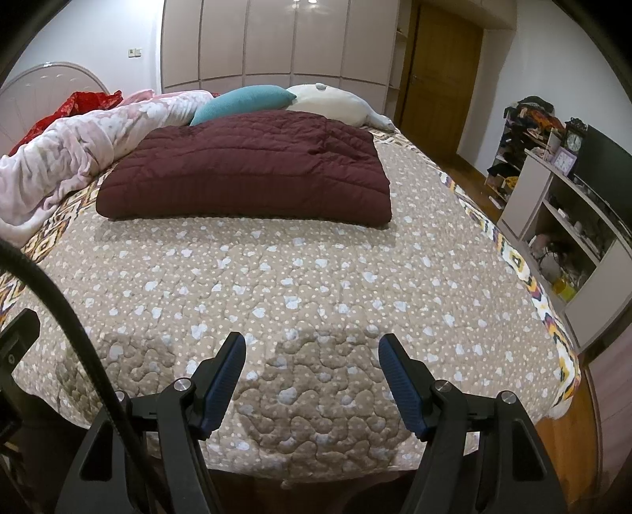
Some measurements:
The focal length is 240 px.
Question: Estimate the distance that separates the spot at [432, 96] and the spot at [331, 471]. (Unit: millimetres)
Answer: 3245 millimetres

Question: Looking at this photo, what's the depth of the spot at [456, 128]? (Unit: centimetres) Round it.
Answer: 228 centimetres

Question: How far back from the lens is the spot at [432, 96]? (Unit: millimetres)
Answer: 2036 millimetres

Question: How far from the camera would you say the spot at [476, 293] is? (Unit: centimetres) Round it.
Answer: 27 centimetres

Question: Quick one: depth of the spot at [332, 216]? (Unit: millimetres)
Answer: 335 millimetres

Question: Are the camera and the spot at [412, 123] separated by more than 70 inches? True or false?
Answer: true

